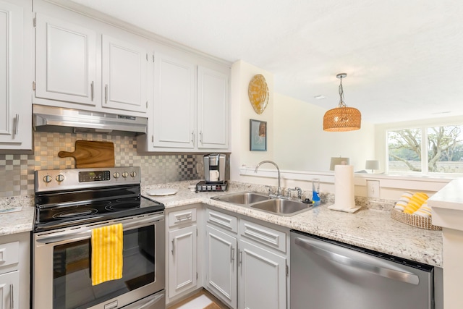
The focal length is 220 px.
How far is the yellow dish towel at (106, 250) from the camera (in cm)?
130.3
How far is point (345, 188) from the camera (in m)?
1.462
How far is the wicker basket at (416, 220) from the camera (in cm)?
112.1
